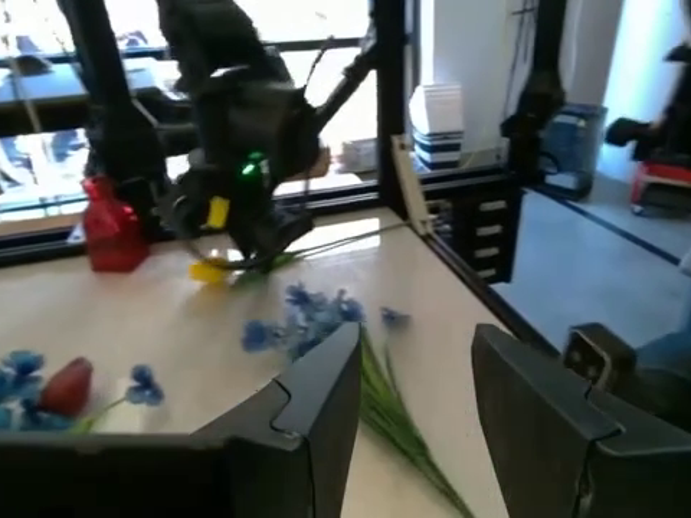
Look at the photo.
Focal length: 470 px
camera proximity the surface at (398,366) vs the surface at (495,443) - the surface at (495,443)
depth reading for the surface at (359,212) - 0.703 m
farther from lens, the surface at (144,249) or the surface at (593,101) - the surface at (593,101)
true distance the surface at (644,58) to the surface at (593,101) - 0.389 m
depth of the surface at (544,285) - 2.000 m
